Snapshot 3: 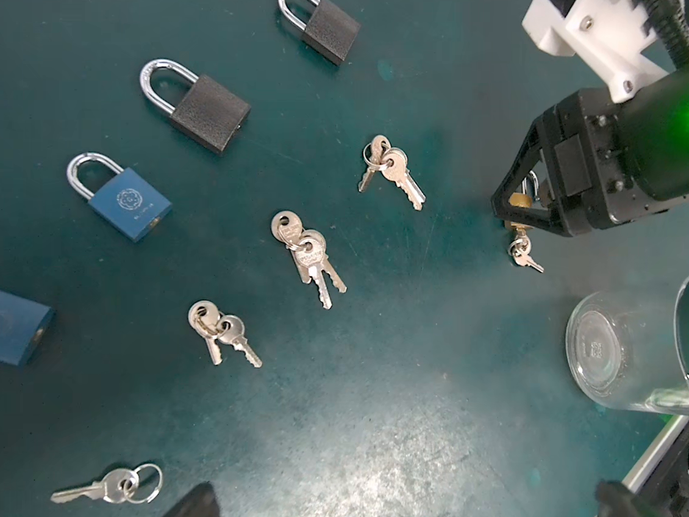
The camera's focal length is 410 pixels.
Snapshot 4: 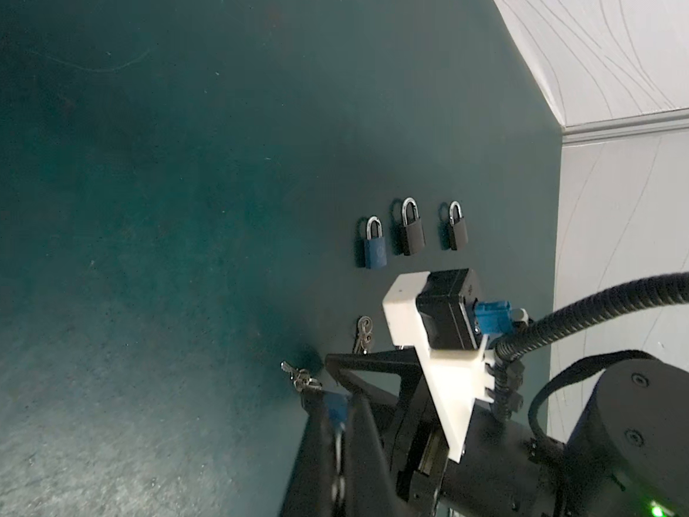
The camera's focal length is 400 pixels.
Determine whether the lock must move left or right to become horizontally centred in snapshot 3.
right

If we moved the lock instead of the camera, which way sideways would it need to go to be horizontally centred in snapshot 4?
left

